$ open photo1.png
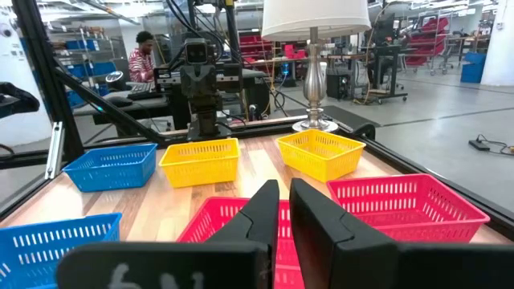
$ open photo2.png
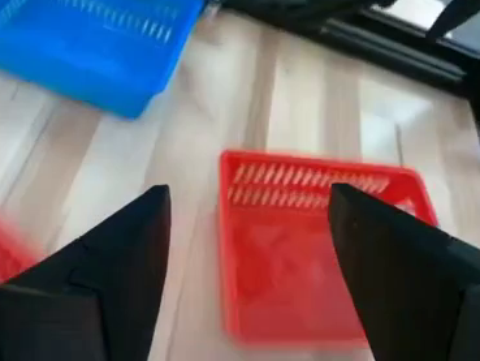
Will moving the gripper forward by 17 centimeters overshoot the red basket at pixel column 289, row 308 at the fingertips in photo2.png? Yes
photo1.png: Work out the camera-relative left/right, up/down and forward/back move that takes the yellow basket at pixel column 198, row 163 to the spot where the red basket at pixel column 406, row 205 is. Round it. Right 33 centimeters / down 5 centimeters / back 12 centimeters
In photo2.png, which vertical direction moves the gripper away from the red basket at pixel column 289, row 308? Up
